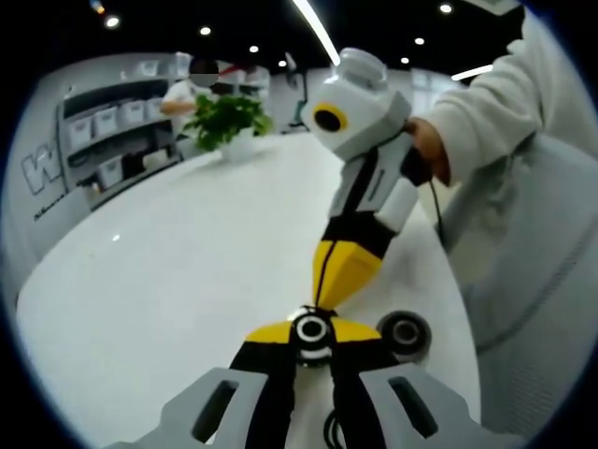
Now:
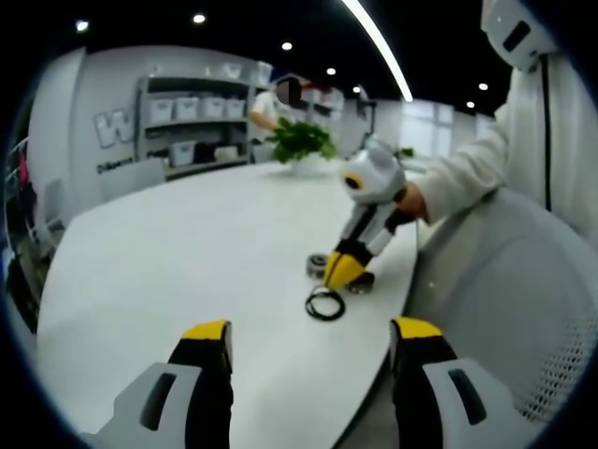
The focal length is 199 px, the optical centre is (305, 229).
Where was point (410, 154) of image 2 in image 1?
hidden
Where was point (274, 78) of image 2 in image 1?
[193, 66]
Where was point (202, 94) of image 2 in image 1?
[120, 102]
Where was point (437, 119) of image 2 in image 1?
hidden
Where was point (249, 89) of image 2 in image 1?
[168, 84]
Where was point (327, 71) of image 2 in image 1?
[249, 49]
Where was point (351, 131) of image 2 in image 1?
[283, 105]
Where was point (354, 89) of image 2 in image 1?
[280, 63]
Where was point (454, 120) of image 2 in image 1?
[389, 76]
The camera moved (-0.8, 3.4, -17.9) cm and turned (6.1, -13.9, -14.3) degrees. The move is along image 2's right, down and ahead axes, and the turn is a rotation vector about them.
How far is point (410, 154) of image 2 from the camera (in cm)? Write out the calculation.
In image 1: hidden, so can't triangulate
Estimated depth ≈ 332.7 cm
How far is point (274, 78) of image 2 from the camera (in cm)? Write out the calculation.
In image 1: (193, 66)
Lens distortion: too large to triangulate
Estimated depth ≈ 279.2 cm
